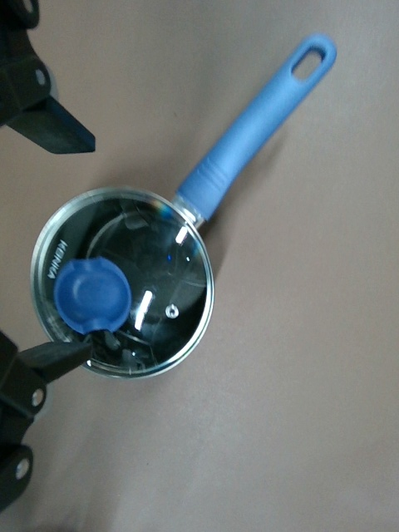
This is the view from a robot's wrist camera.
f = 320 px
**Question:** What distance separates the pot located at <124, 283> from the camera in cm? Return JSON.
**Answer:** {"answer_cm": 24.1}

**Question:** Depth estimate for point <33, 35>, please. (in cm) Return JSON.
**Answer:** {"answer_cm": 36.2}

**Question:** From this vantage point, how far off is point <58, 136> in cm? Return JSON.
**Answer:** {"answer_cm": 13.2}

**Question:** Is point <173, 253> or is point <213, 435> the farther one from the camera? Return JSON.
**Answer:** {"answer": "point <213, 435>"}

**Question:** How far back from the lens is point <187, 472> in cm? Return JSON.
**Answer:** {"answer_cm": 38.5}

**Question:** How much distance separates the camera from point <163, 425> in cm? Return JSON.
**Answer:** {"answer_cm": 38.3}

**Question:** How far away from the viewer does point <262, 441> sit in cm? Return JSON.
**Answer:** {"answer_cm": 36.9}

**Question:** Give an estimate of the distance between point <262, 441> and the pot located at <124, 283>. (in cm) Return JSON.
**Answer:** {"answer_cm": 26.2}

